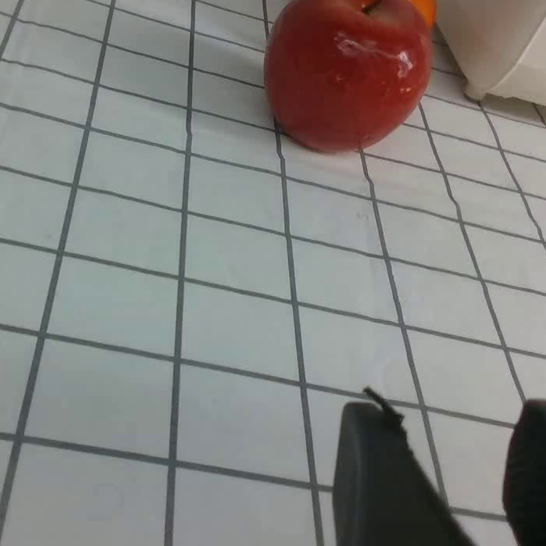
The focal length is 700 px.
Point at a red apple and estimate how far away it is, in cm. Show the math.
Pixel: (346, 56)
Opposite edges: (264, 67), (430, 67)
Apparent span = 430 - 264 = 166 px
Physical span ≈ 7.6 cm
Distance from the camera = focal length · physical span / apparent span = 700 · 7.6 / 166 = 32.0 cm
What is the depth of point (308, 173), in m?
0.349
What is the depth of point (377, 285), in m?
0.304
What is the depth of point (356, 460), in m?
0.098
